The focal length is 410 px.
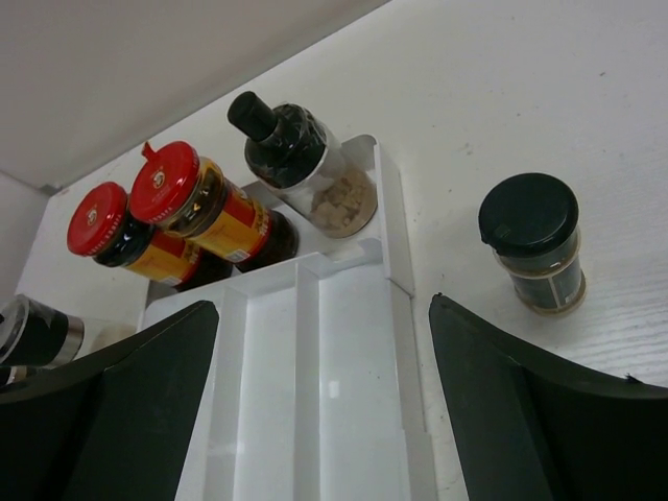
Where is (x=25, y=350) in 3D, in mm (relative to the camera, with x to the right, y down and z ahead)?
(-259, 80, 338)

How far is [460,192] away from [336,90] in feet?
0.69

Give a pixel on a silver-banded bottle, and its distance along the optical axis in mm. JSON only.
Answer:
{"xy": [31, 334], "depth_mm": 340}

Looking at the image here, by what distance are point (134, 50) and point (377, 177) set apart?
43.1 cm

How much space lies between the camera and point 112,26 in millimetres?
507

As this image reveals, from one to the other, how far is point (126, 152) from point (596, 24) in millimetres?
654

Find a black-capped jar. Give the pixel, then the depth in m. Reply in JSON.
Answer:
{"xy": [538, 235], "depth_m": 0.173}

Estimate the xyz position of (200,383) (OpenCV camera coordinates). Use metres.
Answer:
(-0.043, 0.041, 0.131)

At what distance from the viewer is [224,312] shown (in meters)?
0.36

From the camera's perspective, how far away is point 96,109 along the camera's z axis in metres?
0.63

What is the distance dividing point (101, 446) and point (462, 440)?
0.290ft

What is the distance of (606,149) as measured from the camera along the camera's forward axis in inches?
10.86

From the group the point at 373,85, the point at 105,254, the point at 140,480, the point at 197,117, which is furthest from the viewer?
the point at 197,117

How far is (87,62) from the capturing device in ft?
1.81

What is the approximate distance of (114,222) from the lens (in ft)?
1.03

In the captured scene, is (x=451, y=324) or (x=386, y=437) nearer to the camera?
(x=451, y=324)

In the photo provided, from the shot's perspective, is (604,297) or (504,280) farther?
(504,280)

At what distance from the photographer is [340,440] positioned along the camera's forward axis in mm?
287

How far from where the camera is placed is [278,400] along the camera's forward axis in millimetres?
327
